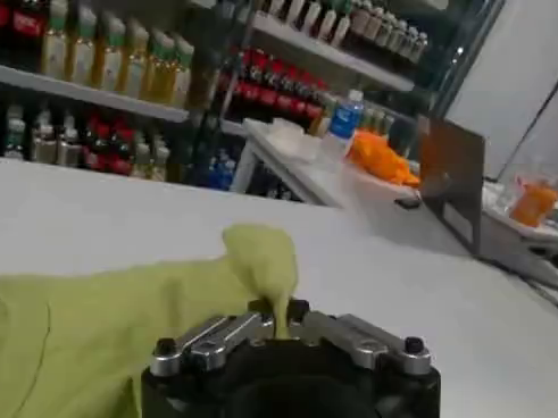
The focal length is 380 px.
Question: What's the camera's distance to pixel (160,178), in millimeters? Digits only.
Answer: 1289

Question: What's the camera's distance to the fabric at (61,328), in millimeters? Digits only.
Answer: 244

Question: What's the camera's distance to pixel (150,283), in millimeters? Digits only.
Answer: 307

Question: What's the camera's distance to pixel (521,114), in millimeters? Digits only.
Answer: 3183

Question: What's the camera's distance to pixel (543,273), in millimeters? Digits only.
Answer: 859

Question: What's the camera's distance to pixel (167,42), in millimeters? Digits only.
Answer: 1128

